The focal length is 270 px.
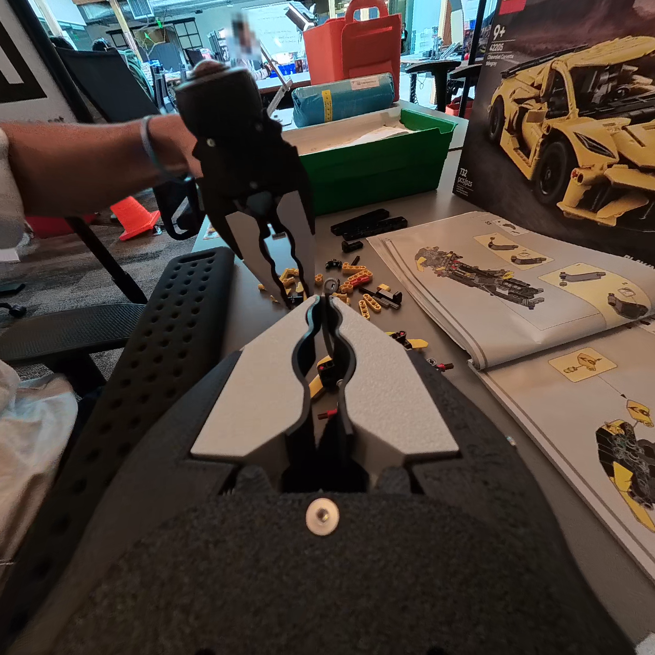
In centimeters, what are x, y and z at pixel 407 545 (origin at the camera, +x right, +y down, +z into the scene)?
(1.3, 3.6, 4.6)

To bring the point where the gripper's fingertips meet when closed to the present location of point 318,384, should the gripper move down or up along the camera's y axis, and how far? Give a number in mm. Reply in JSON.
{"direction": "down", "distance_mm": 65}

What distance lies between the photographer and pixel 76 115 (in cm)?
46.8

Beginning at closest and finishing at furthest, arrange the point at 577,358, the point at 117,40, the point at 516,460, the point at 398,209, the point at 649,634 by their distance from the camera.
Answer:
the point at 516,460
the point at 649,634
the point at 577,358
the point at 398,209
the point at 117,40

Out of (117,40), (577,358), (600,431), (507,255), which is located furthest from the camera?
(117,40)

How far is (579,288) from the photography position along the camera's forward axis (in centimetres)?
26.3

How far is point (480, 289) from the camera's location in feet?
0.989

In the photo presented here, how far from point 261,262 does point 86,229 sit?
1.645 ft

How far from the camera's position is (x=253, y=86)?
0.482 ft

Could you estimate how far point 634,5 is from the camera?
23.5 centimetres

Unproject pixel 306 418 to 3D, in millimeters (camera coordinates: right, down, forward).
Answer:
(-6, 24, 72)

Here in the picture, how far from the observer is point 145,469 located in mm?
61

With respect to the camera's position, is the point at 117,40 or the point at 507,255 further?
the point at 117,40

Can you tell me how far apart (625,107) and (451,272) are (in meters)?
0.205

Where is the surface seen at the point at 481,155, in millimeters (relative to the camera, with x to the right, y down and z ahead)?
(233, -262, 417)

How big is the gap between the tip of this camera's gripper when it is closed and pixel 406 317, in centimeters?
16.8

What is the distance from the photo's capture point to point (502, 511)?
5.4 centimetres

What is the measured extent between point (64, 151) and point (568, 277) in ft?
1.694

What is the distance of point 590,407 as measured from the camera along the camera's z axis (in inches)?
7.95

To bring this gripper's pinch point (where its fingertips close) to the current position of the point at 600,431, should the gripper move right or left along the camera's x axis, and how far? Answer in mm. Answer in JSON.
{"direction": "right", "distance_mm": 190}

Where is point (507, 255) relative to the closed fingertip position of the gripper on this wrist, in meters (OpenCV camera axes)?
(0.226, -0.075, 0.190)

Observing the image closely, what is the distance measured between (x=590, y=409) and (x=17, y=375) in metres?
0.513

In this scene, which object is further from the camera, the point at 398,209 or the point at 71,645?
the point at 398,209

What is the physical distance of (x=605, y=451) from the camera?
0.597 feet

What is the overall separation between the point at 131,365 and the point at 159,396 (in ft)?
0.205

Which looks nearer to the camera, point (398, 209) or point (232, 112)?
point (232, 112)

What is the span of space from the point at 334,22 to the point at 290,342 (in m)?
1.427
